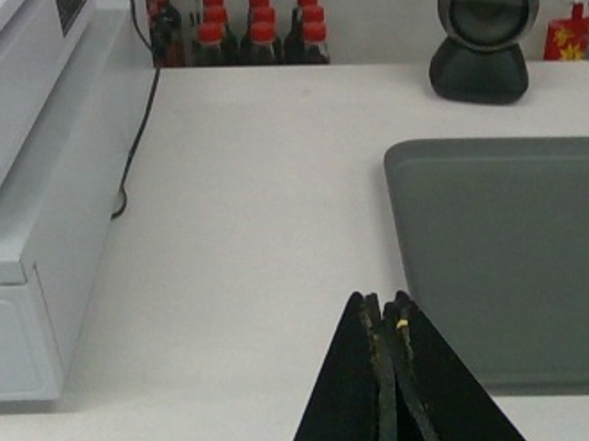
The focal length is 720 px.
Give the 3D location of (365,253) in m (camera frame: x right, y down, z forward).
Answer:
(0.050, 0.022, 0.502)

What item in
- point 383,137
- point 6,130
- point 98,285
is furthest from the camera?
point 383,137

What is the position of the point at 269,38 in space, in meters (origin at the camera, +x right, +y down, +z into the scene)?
(-0.032, -0.235, 0.907)

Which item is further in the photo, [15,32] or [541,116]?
[541,116]

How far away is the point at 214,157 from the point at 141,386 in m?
0.248

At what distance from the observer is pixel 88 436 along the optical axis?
381mm

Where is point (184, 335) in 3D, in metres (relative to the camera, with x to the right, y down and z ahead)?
(-0.066, 0.068, 0.440)

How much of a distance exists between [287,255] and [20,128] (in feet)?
0.663

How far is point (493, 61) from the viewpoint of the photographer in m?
0.665

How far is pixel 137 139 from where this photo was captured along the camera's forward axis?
1.949 feet

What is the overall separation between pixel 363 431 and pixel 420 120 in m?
0.605

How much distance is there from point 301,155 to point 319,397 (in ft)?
1.757

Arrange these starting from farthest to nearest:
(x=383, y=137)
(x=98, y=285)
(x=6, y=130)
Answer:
(x=383, y=137) > (x=98, y=285) > (x=6, y=130)

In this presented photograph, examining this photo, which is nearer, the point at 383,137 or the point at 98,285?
the point at 98,285

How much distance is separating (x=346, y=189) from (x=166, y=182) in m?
0.143

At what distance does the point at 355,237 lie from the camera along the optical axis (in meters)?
0.517

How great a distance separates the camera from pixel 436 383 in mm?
81

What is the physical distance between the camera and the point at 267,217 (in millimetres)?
537

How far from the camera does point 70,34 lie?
0.471 meters

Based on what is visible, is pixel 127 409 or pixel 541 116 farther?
pixel 541 116

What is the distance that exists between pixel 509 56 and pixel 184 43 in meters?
0.602

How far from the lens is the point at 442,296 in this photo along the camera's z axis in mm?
462

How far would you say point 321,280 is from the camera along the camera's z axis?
18.89 inches
